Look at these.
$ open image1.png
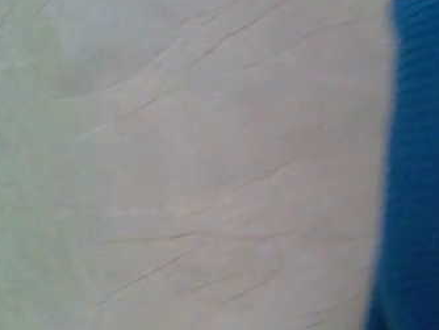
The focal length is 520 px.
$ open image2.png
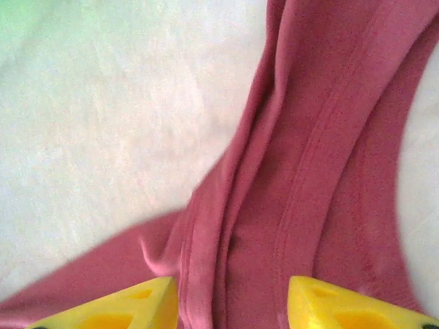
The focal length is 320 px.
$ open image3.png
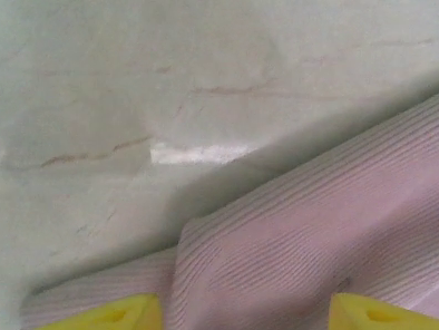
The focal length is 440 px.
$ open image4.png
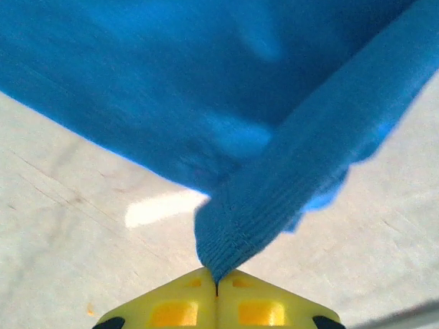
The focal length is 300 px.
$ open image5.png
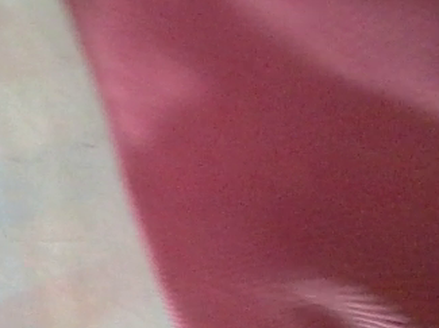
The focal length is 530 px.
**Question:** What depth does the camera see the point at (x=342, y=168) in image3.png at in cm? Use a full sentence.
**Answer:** The distance from the camera to the point at (x=342, y=168) in image3.png comes out to 11.8 centimetres.

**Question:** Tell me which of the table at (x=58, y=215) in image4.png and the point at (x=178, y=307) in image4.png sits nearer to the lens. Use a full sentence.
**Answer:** Looking at the table at (x=58, y=215) in image4.png and the point at (x=178, y=307) in image4.png, the camera sits closer to the point at (x=178, y=307) in image4.png.

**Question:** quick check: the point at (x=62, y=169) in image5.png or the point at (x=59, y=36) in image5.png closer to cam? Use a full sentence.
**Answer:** Comparing how far the point at (x=62, y=169) in image5.png and the point at (x=59, y=36) in image5.png are from the camera, the nearer is the point at (x=59, y=36) in image5.png.

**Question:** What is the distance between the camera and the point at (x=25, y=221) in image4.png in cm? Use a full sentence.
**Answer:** Measured from the camera, the point at (x=25, y=221) in image4.png is 15.4 centimetres away.

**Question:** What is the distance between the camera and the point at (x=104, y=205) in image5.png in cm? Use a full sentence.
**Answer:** The point at (x=104, y=205) in image5.png is at a depth of 24.5 centimetres.

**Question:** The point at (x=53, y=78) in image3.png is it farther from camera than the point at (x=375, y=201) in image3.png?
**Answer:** No.

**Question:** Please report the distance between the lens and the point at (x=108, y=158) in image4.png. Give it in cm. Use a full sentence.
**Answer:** Seen from the camera, the point at (x=108, y=158) in image4.png lies at a depth of 14.9 centimetres.

